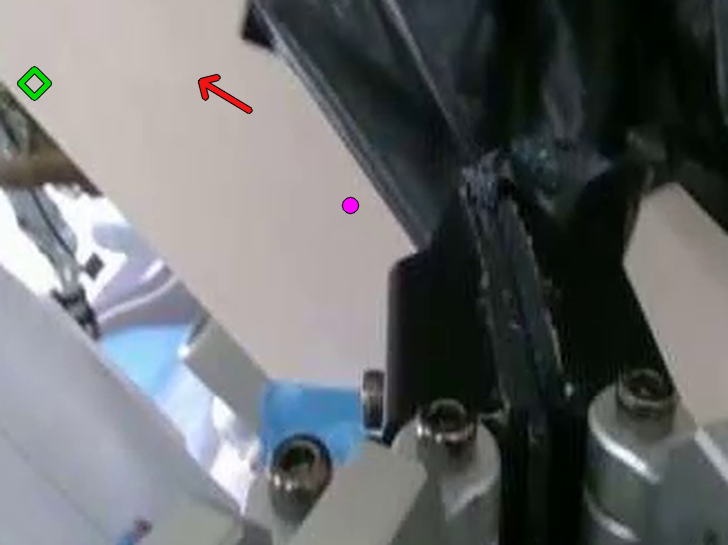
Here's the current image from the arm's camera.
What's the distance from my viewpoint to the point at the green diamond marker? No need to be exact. 23 inches
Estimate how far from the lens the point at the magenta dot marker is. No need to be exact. 21 inches
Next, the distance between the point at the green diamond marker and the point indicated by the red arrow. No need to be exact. 6 inches
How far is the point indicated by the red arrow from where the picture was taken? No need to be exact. 21 inches
